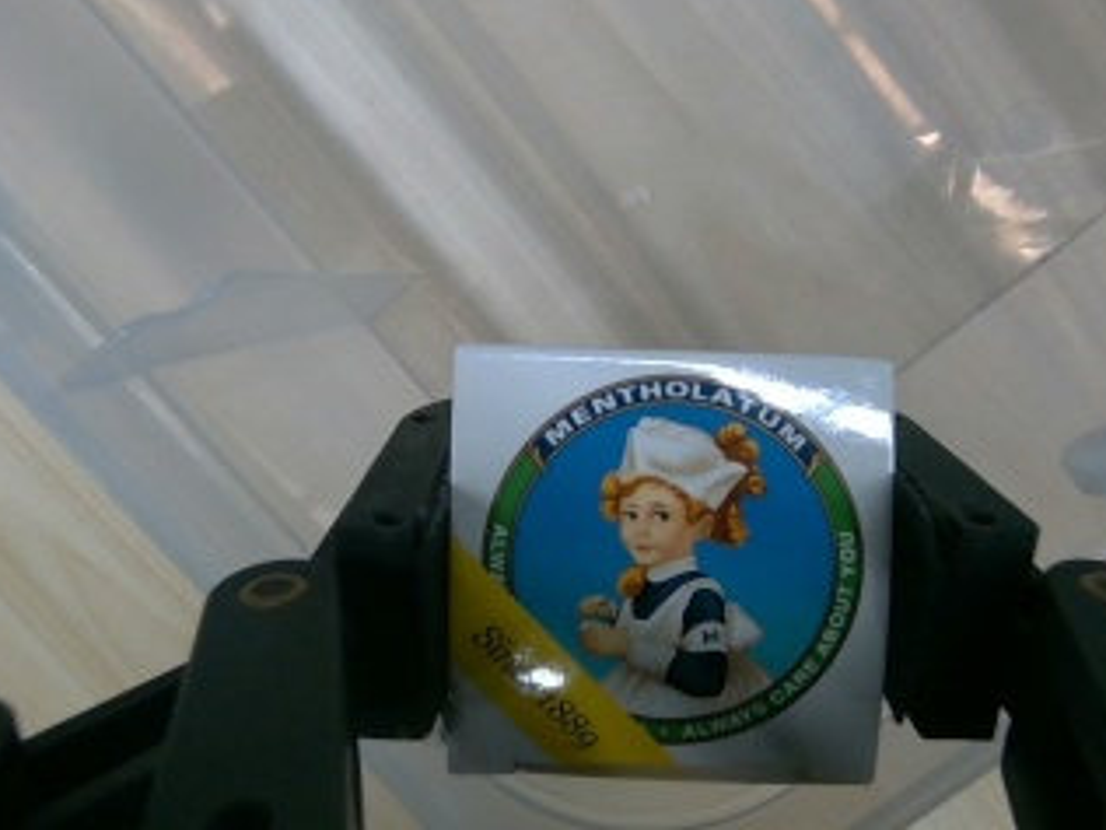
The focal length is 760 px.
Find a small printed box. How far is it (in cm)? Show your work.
Location: (673, 474)
Edge pixels: (452, 559), (886, 571)
Span in the image = sqrt((886 - 452)^2 + (571 - 559)^2) = 434 px
True span ≈ 4.7 cm
Depth = focal length * true span / span in the image = 760 * 4.7 / 434 = 8.2 cm
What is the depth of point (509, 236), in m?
0.179
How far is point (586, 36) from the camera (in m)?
0.171
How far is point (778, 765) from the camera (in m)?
0.080
